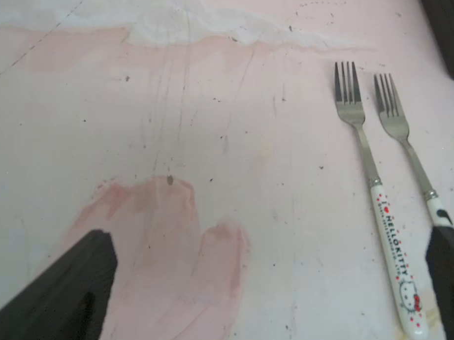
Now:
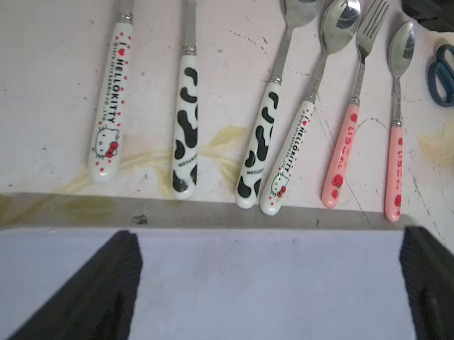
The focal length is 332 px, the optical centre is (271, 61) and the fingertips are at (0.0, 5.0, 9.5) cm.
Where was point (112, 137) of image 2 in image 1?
[411, 289]
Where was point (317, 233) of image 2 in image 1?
out of view
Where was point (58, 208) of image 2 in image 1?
out of view
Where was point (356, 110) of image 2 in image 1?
out of view
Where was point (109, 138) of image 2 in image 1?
[410, 290]
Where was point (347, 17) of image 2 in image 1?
out of view
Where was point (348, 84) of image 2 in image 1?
out of view
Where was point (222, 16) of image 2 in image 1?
[438, 158]
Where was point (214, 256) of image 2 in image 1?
out of view
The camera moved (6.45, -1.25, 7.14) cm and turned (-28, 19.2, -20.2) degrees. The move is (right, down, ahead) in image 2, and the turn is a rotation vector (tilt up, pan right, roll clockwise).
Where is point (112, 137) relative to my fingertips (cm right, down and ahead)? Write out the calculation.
Match in image 1: (411, 289)
Lens distortion: small
With the camera's turn undone = (411, 289) rotated by (28, -19.2, 20.2) degrees = (237, 104)
Disparity in x = 237 − 112 = 125 px
Pixels from centre = 237 − 271 = -34 px
Depth = (focal length × move right − pixels from centre × move ahead) / disparity = (332 × 6.45 − (-34) × 7.14) / 125 = (2141.4 − (-242.76)) / 125 = 2384.16 / 125 = 19.1 cm
Right of the camera ≈ -9.2 cm
Down from the camera ≈ 4.1 cm
Offset = (right, down, depth) − fingertips = (-9.2, 4.1, 19.1) − (0.0, 5.0, 9.5) = (-9.2, -0.9, 9.6) cm
If I closed now, would that point be between the fingertips? no
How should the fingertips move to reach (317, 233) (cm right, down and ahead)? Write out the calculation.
Match in image 1: out of view, so can't triangulate
Depth ≈ 26.5 cm
Right of the camera ≈ 3.6 cm
Down from the camera ≈ 12.9 cm
Offset = (right, down, depth) − fingertips = (3.6, 12.9, 26.5) − (0.0, 5.0, 9.5) = (3.6, 7.9, 17.0) cm
If I closed now, would that point be between the fingertips? no
